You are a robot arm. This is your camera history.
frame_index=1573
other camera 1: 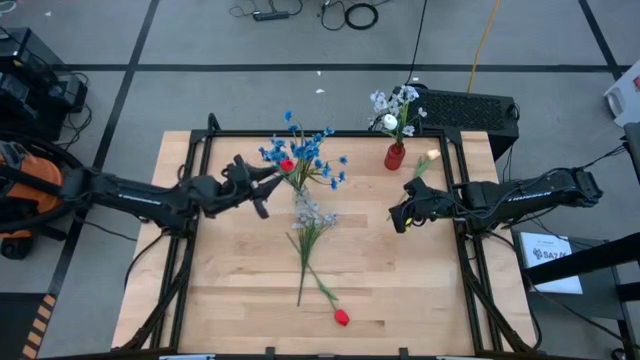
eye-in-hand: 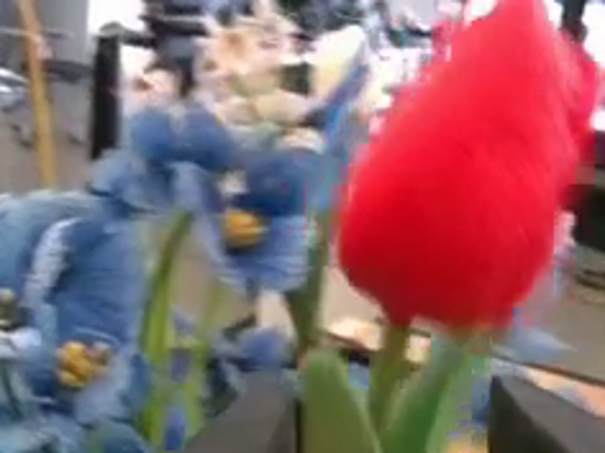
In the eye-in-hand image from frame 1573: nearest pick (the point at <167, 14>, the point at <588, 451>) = The point at <588, 451>.
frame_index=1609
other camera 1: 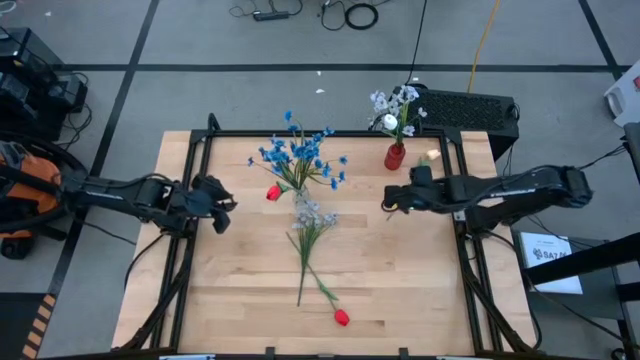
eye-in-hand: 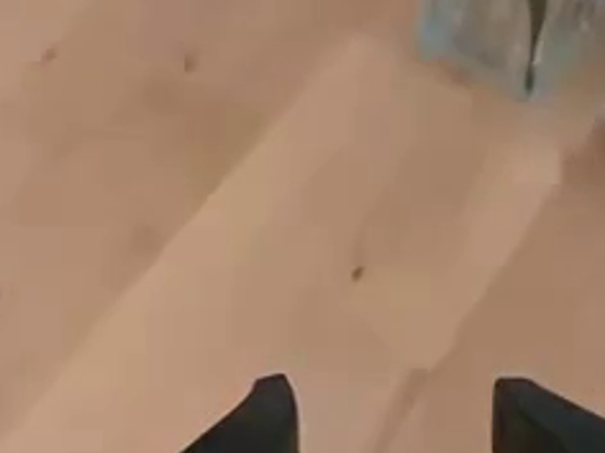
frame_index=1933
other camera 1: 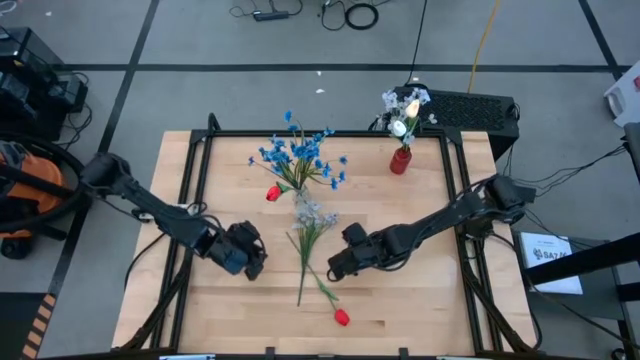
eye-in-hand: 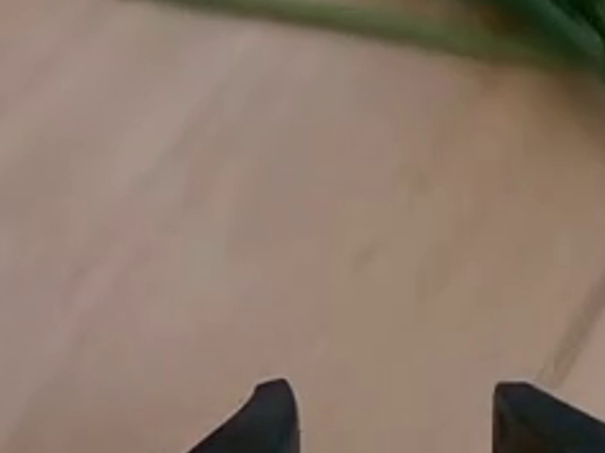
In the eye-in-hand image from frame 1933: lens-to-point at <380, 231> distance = 6.9 in.
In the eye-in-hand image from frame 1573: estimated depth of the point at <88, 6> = 193.9 in.
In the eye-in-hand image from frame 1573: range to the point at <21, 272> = 6.6 in.
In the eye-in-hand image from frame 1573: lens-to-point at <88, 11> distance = 194.1 in.
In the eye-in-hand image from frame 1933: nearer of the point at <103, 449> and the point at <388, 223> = The point at <103, 449>.
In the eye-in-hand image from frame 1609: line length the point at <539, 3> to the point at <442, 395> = 5.1 in.
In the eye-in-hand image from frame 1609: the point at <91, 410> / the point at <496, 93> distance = 6.7 in.
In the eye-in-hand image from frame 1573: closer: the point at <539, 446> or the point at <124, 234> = The point at <539, 446>.
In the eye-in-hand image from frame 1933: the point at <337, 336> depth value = 6.5 in.
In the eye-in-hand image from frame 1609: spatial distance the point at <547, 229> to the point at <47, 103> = 6.8 in.
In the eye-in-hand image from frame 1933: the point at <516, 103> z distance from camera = 7.6 in.
